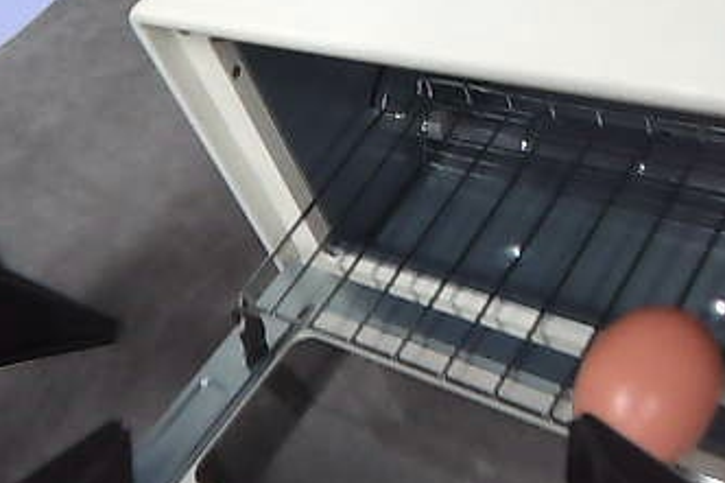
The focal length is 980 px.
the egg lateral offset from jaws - right: 103 millimeters
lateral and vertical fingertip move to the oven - right: 71 millimeters and up: 14 millimeters
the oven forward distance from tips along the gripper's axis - 194 millimeters
